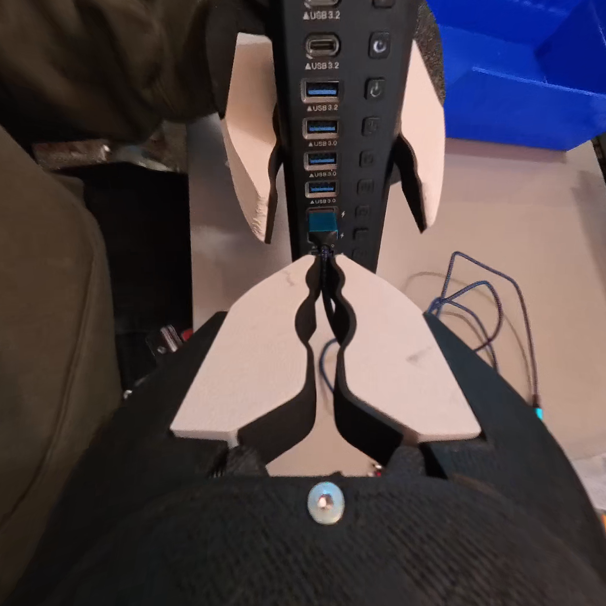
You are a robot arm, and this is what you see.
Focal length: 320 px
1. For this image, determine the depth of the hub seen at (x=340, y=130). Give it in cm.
12.2 centimeters
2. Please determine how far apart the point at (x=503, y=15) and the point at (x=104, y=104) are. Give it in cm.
52.8 centimeters
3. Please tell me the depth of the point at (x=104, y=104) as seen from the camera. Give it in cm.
23.9 centimeters
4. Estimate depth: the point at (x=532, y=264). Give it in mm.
371 millimeters
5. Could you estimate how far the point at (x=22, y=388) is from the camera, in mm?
197 millimeters
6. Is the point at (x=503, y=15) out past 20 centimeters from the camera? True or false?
true
